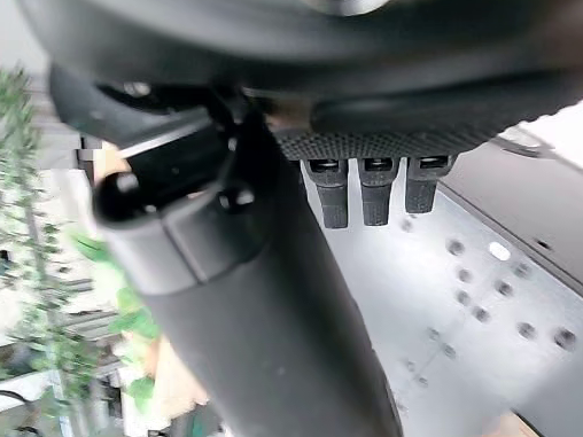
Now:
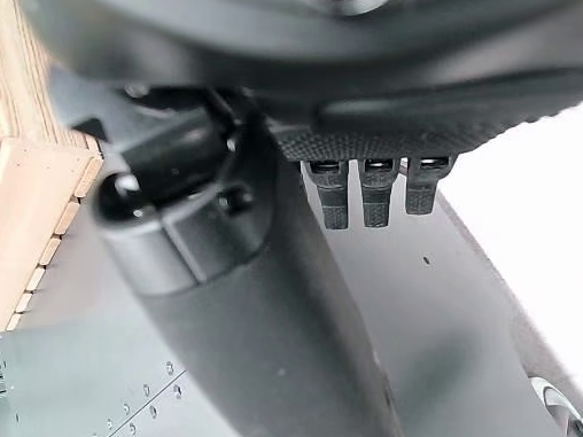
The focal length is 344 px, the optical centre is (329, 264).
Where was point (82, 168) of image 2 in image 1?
hidden
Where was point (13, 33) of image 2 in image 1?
hidden
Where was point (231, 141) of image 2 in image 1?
on the gripper
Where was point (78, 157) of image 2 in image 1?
hidden
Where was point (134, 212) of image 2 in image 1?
on the gripper
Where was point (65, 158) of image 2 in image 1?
hidden
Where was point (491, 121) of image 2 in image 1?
on the gripper
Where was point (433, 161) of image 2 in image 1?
on the gripper
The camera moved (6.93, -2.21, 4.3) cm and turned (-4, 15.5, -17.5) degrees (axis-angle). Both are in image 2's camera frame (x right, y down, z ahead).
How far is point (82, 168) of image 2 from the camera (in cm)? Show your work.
Match in image 1: hidden, so can't triangulate
Depth ≈ 35.7 cm
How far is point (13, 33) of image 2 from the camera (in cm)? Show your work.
Match in image 1: hidden, so can't triangulate
Depth ≈ 37.4 cm
